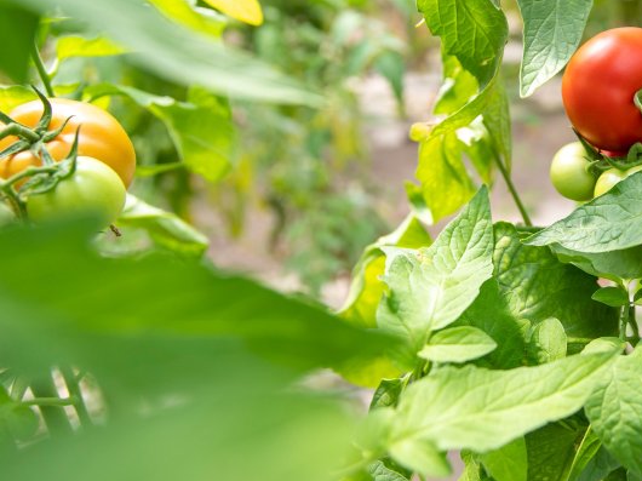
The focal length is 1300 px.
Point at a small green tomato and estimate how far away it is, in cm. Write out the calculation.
Pixel: (573, 172)
Opposite edges: (566, 145), (579, 201)
Apparent size = sqrt((579 - 566)^2 + (201 - 145)^2) = 57 px
True size ≈ 3.4 cm
Depth = focal length * true size / apparent size = 1300 * 3.4 / 57 = 77.5 cm
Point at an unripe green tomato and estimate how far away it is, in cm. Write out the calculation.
Pixel: (82, 194)
Opposite edges: (27, 208), (122, 183)
Apparent size = sqrt((122 - 27)^2 + (208 - 183)^2) = 98 px
True size ≈ 4.8 cm
Depth = focal length * true size / apparent size = 1300 * 4.8 / 98 = 63.7 cm
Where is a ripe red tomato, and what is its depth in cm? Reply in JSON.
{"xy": [618, 86], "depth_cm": 74.6}
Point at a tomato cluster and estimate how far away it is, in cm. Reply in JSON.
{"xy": [625, 124], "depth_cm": 74.9}
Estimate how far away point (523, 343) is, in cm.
67.2
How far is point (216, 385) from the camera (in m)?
0.42
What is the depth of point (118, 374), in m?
0.42
